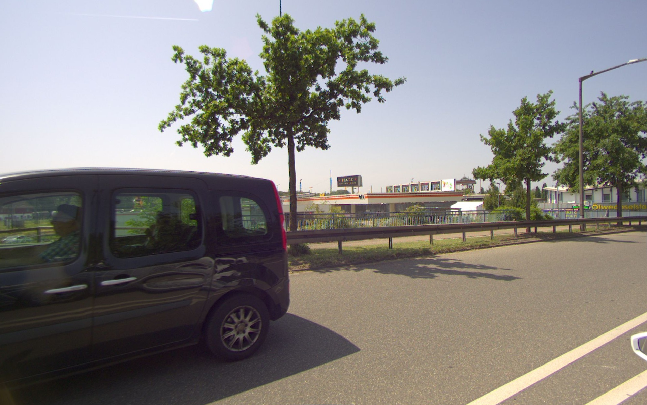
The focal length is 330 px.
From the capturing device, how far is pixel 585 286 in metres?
6.18

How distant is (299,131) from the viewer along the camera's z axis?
10.0 m

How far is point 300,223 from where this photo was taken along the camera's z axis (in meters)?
3.94

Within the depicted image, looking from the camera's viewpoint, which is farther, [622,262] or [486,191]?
[486,191]

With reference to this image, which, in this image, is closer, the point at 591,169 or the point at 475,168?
the point at 475,168

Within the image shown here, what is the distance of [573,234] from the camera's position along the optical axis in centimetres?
1639

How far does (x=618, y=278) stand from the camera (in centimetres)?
699

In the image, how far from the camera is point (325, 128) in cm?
985

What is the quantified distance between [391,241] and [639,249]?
28.2ft

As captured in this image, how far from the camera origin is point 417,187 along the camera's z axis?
34.1 metres

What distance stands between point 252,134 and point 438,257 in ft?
21.8

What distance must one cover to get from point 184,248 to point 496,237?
1258 centimetres

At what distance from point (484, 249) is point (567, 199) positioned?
59855 millimetres

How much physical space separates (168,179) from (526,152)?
16133mm

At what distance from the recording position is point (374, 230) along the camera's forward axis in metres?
9.60

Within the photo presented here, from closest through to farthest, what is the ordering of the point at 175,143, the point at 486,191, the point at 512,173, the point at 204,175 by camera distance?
the point at 204,175 → the point at 175,143 → the point at 512,173 → the point at 486,191

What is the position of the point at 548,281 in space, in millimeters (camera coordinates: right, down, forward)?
(4403, 1460, 6554)

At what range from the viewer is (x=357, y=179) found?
38080 millimetres

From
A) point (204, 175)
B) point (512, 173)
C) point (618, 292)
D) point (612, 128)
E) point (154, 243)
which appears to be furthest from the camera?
point (612, 128)

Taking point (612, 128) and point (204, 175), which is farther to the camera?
point (612, 128)

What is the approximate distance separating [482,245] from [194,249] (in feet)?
36.1

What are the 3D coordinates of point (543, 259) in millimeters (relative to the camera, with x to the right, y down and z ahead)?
(6159, 1466, 9381)

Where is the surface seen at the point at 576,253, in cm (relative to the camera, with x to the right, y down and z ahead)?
(772, 144, 1023)
